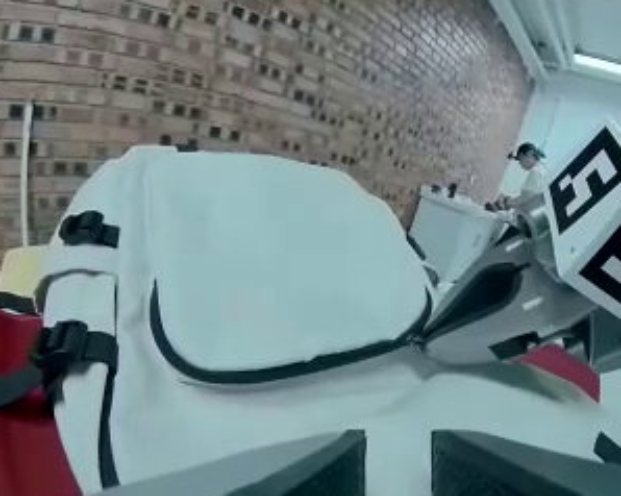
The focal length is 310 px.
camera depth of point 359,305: 25.8 cm.
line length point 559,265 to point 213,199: 29.1 cm.
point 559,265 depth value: 12.1 cm.
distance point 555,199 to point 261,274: 21.6 cm.
